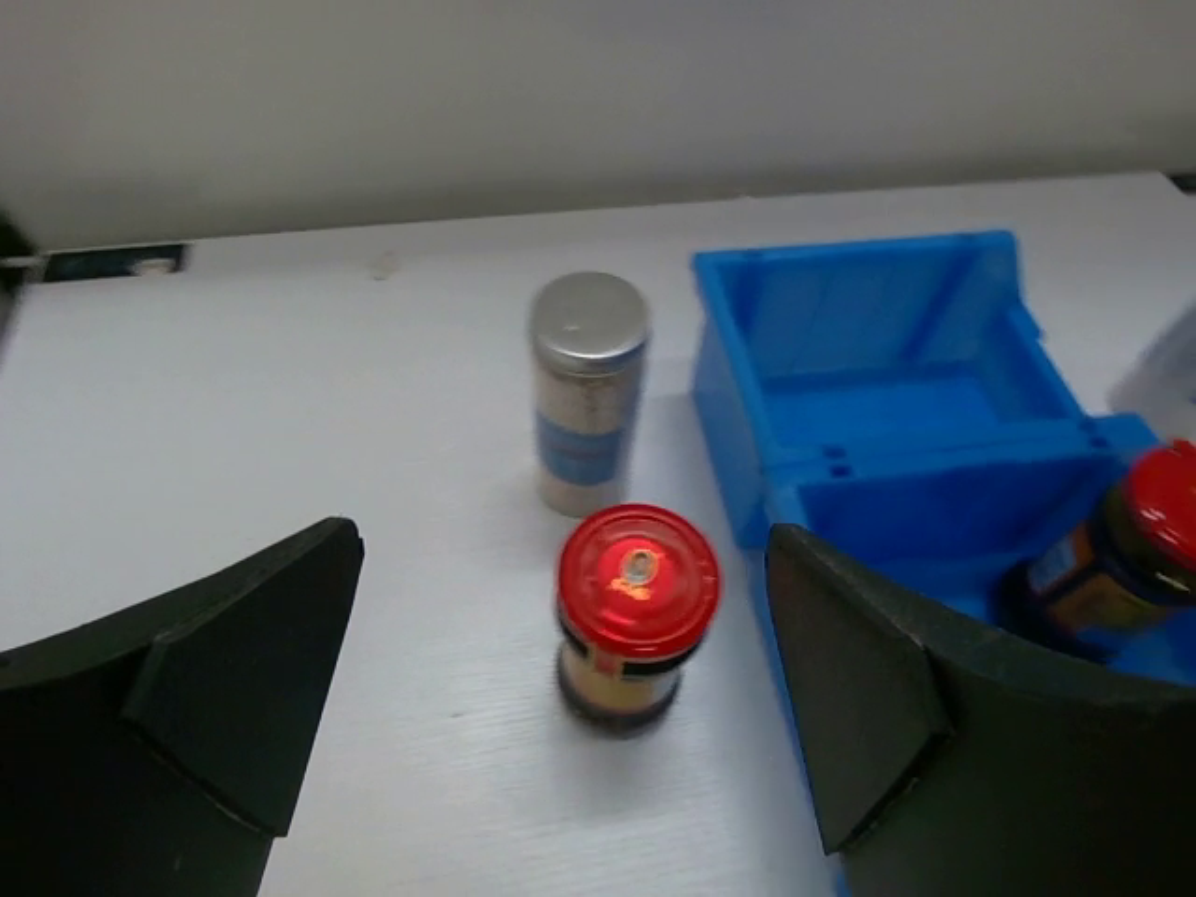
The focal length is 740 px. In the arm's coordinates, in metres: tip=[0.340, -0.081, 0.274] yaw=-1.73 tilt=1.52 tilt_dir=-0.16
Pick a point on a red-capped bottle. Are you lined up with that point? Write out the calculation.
Red-capped bottle: at (636, 608)
Spot straight below the gripper: (546, 804)
Offset right in the image ≈ 0.031 m
Offset up in the image ≈ 0.044 m
Image right, in the arm's axes = (cos(yaw), sin(yaw)) = (cos(-1.73), sin(-1.73)) = (-0.159, -0.987)
Image up, in the arm's axes = (-sin(yaw), cos(yaw)) = (0.987, -0.159)
Move = offset right * image right + offset up * image up = 0.031 * (-0.159, -0.987) + 0.044 * (0.987, -0.159) = (0.038, -0.038) m
New position = tip + move = (0.340, -0.081) + (0.038, -0.038) = (0.378, -0.119) m
Length of the move = sqrt(0.038^2 + (-0.038)^2) = 0.054 m
Lined up (within 0.02 m)? 0.054 >= 0.02, so no
